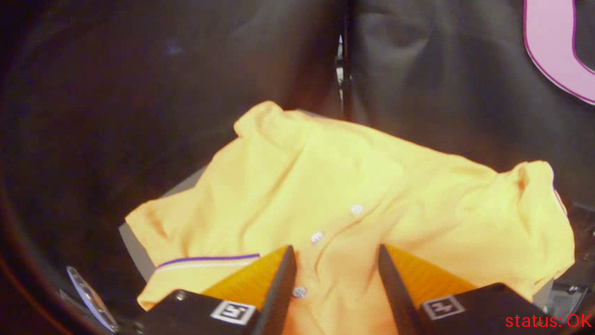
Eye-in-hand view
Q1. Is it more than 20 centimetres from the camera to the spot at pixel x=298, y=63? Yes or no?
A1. yes

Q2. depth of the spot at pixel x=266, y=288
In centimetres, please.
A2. 9.9

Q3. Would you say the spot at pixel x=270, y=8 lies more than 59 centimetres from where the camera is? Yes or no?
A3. no

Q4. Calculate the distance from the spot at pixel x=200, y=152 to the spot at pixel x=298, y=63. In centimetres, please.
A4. 23.3

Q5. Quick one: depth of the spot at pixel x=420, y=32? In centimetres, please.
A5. 31.4

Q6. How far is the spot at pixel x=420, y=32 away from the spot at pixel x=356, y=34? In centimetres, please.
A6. 12.9

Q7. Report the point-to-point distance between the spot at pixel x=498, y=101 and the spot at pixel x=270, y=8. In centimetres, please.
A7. 44.7

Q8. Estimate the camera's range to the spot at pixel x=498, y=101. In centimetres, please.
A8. 29.6

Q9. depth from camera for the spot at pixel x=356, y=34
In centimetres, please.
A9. 37.7

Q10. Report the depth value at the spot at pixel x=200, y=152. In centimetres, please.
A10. 35.3

